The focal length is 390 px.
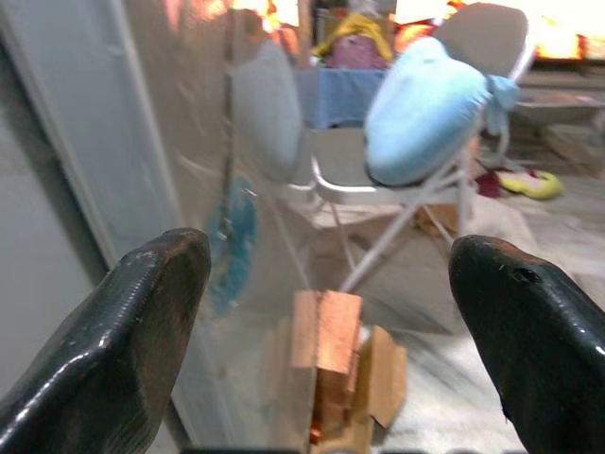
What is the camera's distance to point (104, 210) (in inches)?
5.47

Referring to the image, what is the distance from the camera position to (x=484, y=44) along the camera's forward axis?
0.832m

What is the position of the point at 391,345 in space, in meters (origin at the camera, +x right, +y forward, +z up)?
(0.216, 0.968, -0.298)

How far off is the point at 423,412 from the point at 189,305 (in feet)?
3.019

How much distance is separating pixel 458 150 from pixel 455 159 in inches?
0.83

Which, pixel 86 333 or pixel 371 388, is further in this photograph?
pixel 371 388

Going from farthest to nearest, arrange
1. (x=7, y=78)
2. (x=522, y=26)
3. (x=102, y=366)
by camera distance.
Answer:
(x=522, y=26)
(x=7, y=78)
(x=102, y=366)

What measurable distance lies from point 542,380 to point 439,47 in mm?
1000

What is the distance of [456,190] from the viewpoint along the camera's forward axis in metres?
0.879

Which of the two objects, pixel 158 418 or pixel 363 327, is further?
pixel 363 327

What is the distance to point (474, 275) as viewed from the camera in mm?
90

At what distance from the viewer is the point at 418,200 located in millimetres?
873

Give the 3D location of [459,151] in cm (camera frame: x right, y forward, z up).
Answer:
(32.1, 80.0, 15.8)

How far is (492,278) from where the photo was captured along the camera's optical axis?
0.081 m

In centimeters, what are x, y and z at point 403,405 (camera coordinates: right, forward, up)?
(22.3, 88.1, -40.9)

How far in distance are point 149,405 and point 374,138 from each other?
35.82 inches

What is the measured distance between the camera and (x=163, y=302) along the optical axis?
7.1 centimetres

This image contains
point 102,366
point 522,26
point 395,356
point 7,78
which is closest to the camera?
point 102,366

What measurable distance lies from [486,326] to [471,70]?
812mm

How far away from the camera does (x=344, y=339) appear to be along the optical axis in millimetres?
803

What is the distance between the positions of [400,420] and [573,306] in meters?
0.908

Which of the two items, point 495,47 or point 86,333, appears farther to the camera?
point 495,47

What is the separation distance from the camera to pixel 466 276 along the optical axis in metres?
0.094
